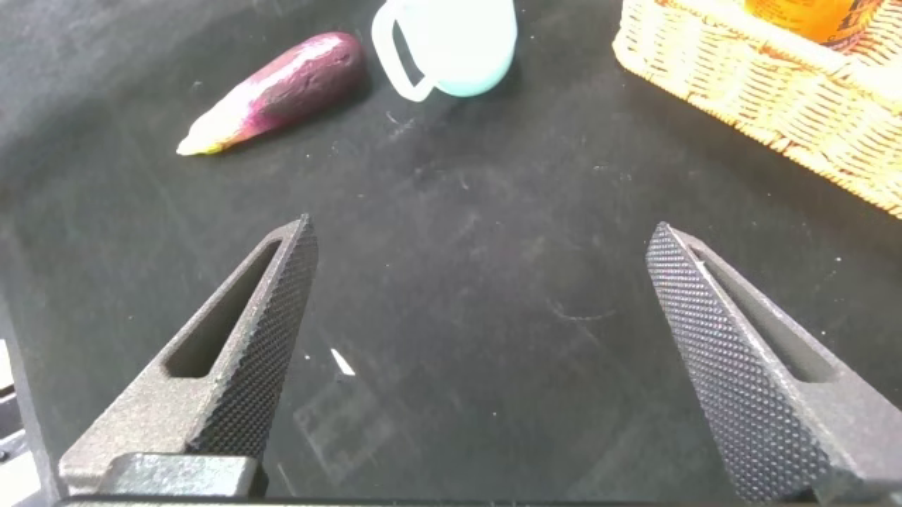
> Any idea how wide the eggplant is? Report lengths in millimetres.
Approx. 42mm
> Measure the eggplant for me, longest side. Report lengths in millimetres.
Approx. 161mm
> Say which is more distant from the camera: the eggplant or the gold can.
The eggplant
